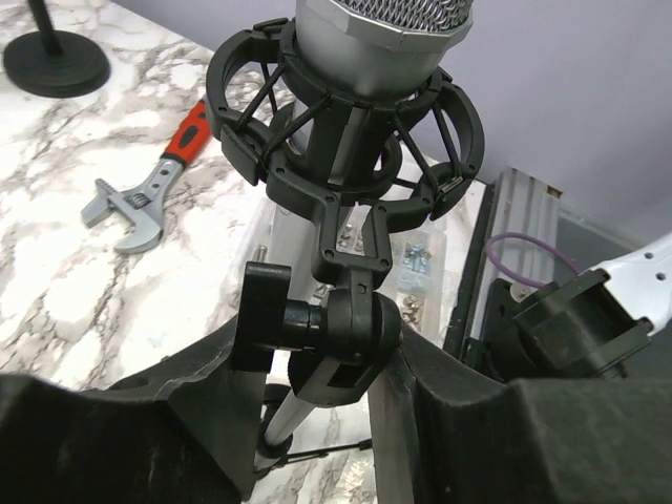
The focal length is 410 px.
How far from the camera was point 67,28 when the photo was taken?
53.9 centimetres

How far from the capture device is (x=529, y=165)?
0.591m

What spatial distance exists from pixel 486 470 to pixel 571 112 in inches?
23.11

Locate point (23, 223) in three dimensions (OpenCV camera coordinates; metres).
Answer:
(-0.299, -0.032, 0.386)

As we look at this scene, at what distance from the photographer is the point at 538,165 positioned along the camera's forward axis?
1.923 ft

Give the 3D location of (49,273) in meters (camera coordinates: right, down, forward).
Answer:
(-0.261, 0.015, 0.367)

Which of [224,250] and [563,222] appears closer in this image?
[224,250]

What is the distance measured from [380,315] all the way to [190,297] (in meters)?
0.323

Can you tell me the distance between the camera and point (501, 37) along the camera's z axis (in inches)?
18.93

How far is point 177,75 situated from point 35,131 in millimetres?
188

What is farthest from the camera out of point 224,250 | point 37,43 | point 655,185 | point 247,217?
point 655,185

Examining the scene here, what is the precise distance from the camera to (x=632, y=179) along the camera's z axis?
54.6 centimetres

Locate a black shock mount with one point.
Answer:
(347, 158)

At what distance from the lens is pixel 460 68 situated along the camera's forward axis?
0.523 m

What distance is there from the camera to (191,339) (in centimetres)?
36.9

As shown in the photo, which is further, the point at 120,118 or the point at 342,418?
the point at 120,118

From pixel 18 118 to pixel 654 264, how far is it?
626mm

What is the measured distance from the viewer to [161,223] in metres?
0.410
